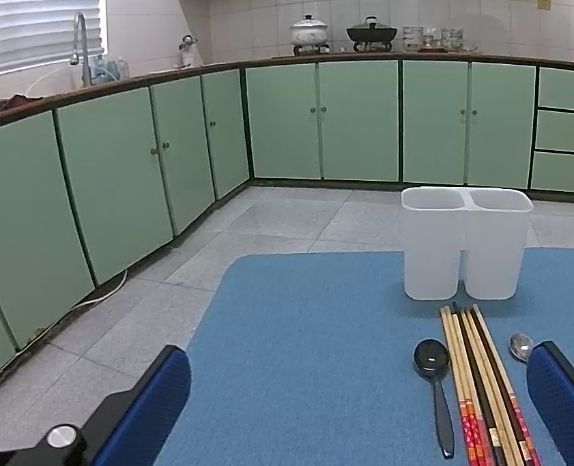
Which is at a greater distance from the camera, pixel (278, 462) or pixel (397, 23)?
Pixel (397, 23), by depth.

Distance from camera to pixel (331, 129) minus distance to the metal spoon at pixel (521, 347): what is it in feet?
About 6.4ft.

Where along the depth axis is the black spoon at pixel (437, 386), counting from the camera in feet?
About 1.1ft.

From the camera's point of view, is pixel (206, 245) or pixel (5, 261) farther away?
Pixel (206, 245) is the more distant one.

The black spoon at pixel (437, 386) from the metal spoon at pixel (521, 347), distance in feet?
Estimated: 0.4ft.

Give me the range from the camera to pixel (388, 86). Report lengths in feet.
I'd say 6.9ft.

